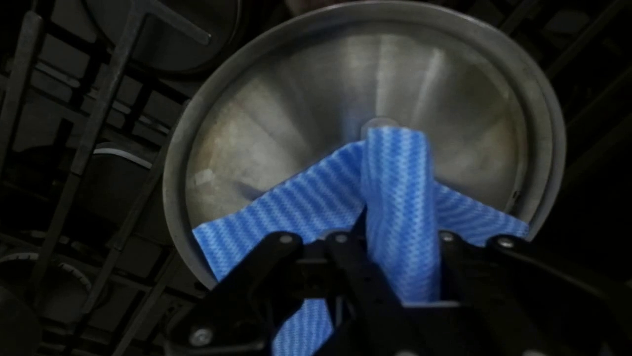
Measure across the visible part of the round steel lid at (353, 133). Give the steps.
Physical size ≈ 19.4 cm
Edges: (165, 163), (557, 101)
Apparent size = √((557 − 165)² + (163 − 101)²) = 397 px
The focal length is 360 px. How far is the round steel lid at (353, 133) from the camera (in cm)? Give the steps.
Distance from the camera = focal length × physical size / apparent size = 360 × 19.4 / 397 = 17.6 cm
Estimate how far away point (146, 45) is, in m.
0.266
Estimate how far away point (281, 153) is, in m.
0.192
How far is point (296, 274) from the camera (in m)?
0.116
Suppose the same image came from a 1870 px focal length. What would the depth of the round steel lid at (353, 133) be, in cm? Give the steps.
Distance from the camera = focal length × physical size / apparent size = 1870 × 19.4 / 397 = 91.4 cm
